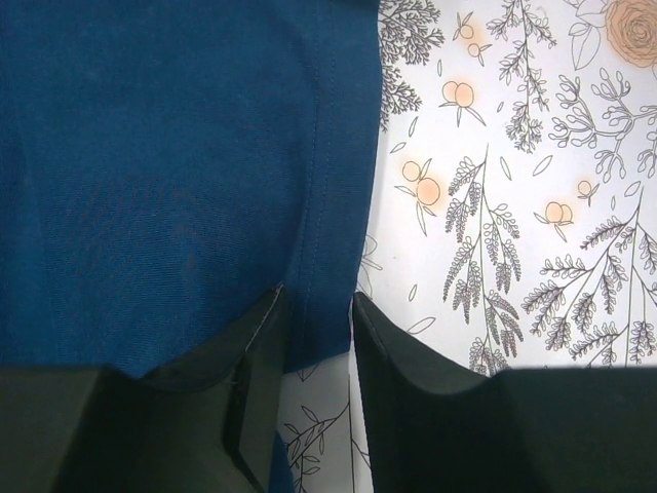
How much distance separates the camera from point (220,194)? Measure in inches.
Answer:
about 5.9in
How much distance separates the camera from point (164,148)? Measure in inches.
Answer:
about 5.8in
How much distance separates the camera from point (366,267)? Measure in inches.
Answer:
about 6.3in
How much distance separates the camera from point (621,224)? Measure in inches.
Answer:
about 7.2in
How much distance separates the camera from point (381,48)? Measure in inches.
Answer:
about 6.8in
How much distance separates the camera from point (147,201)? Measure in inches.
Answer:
about 5.7in
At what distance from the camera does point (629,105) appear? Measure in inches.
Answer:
about 7.5in
